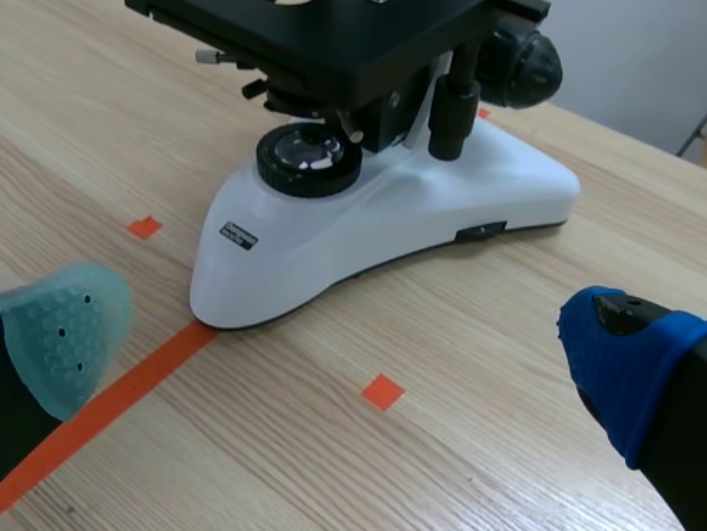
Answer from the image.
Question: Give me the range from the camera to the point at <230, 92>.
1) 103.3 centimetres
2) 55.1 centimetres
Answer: 2) 55.1 centimetres

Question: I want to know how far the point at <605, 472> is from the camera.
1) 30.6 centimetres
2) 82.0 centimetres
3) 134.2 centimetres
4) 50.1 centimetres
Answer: 1) 30.6 centimetres

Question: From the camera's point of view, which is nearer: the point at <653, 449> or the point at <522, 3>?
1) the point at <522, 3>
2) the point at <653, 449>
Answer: 2) the point at <653, 449>

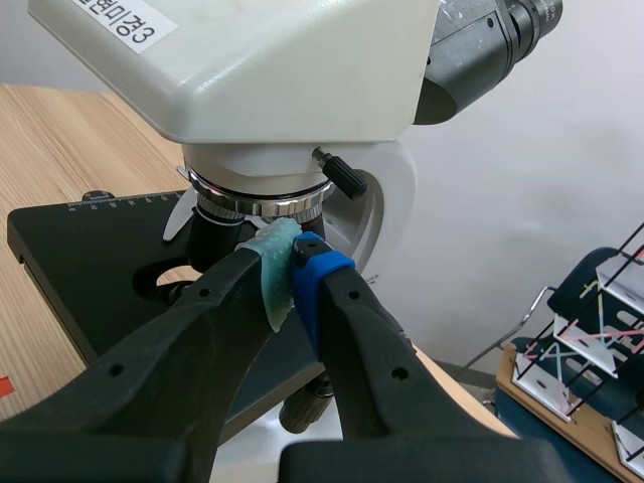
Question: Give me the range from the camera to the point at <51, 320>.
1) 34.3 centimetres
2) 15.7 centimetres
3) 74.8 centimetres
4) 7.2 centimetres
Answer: 1) 34.3 centimetres

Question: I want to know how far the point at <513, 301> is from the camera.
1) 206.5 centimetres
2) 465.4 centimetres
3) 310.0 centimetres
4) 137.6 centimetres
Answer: 4) 137.6 centimetres

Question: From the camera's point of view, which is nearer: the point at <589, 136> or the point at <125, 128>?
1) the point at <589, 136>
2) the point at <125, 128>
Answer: 2) the point at <125, 128>

